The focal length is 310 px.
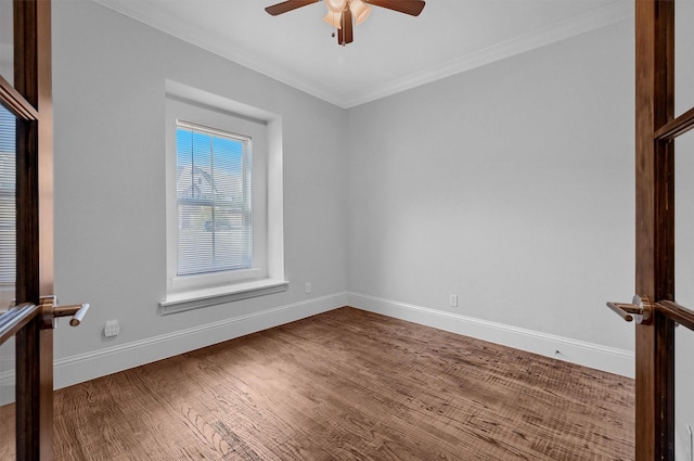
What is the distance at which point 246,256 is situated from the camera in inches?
133

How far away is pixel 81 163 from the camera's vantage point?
206 centimetres

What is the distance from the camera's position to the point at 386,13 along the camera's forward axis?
231cm

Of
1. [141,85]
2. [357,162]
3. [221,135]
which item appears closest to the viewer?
[141,85]

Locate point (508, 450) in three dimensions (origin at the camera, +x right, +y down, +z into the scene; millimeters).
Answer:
(766, 1047, 1469)

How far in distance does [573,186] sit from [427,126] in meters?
1.45

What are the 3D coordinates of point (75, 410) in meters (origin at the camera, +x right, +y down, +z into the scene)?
(-1.55, 1.03, 1.76)

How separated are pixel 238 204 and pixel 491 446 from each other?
2.90 meters

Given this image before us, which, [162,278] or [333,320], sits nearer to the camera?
[162,278]

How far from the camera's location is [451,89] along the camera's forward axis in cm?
306

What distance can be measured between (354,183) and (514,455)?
10.1ft

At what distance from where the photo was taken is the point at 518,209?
8.78ft

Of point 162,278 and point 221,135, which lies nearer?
point 162,278

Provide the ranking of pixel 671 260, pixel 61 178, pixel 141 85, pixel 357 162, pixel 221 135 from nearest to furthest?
pixel 671 260
pixel 61 178
pixel 141 85
pixel 221 135
pixel 357 162

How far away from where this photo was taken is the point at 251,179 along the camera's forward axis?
3379 millimetres

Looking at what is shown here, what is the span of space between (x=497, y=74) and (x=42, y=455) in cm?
347

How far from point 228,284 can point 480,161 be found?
275cm

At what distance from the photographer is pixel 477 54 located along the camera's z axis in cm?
284

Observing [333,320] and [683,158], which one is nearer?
[683,158]

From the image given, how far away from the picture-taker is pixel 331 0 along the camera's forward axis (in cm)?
188

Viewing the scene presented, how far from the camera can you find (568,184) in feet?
7.95

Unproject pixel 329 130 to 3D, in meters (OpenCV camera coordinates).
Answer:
(-0.22, -1.23, 3.80)

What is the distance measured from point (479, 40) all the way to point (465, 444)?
2.97 m
